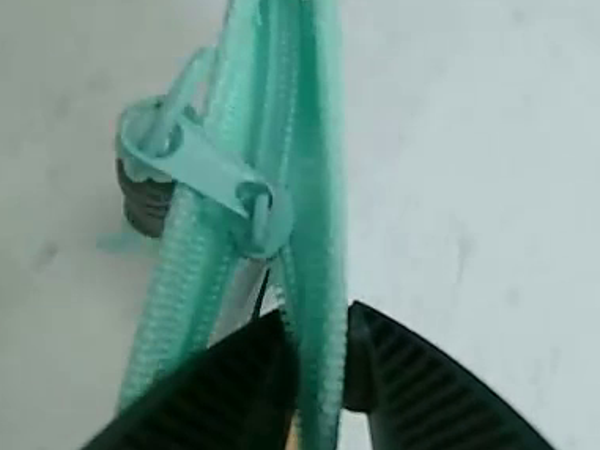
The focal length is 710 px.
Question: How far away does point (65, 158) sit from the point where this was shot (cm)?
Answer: 30.5 centimetres.

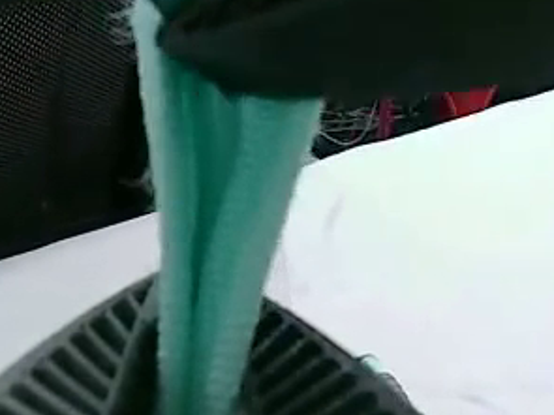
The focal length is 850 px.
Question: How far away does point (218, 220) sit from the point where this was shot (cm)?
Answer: 10.8 centimetres.

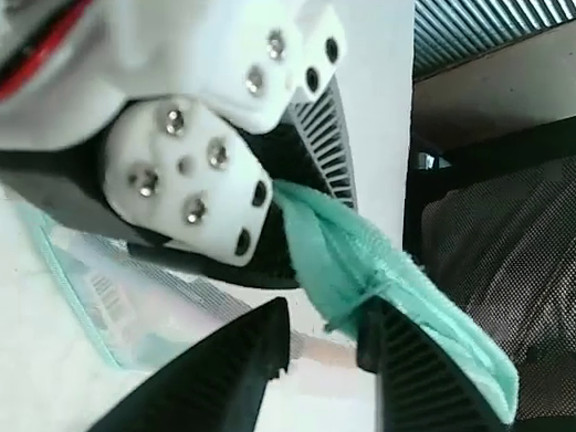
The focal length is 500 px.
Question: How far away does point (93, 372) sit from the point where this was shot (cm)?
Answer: 25.5 centimetres.

